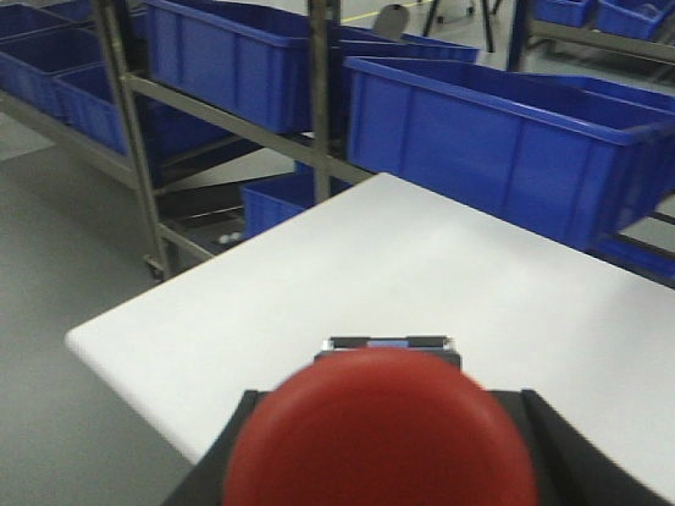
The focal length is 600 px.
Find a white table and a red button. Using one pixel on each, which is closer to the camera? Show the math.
White table: at (513, 307), depth: about 64.7 cm
Red button: at (381, 469), depth: about 7.5 cm
Depths: 7.5 < 64.7
Closer: red button
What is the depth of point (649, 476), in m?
0.482
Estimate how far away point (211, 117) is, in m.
1.260
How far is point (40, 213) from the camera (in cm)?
222.2
